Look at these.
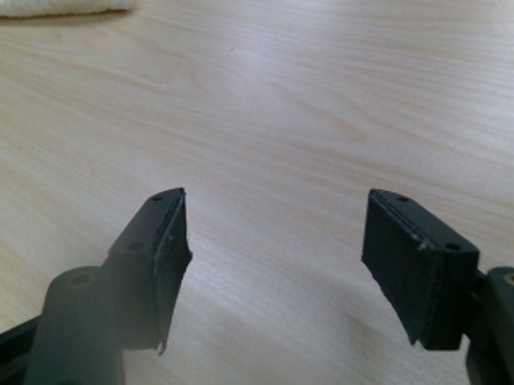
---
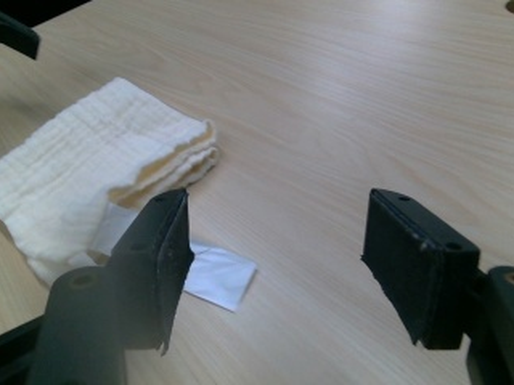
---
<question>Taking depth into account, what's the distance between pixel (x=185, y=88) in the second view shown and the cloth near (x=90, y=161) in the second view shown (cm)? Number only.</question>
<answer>12.2</answer>
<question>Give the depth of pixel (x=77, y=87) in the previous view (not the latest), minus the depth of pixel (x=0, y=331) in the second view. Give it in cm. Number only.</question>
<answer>3.2</answer>
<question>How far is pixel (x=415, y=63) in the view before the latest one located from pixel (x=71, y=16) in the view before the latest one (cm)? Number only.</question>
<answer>26.6</answer>
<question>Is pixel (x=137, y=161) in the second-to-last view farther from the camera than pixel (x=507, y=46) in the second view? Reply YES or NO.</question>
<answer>NO.</answer>
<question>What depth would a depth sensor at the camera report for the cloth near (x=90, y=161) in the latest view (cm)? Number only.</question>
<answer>24.6</answer>
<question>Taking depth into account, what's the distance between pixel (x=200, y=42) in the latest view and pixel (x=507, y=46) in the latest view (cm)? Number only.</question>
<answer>29.1</answer>
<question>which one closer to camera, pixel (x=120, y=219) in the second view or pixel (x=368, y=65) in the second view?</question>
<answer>pixel (x=120, y=219) in the second view</answer>
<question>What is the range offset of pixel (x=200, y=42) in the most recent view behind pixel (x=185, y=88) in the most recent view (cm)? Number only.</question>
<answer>5.9</answer>
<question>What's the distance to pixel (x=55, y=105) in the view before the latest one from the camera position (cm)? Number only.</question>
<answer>21.3</answer>
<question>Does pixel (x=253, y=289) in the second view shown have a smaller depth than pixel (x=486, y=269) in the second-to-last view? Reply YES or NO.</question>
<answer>NO.</answer>
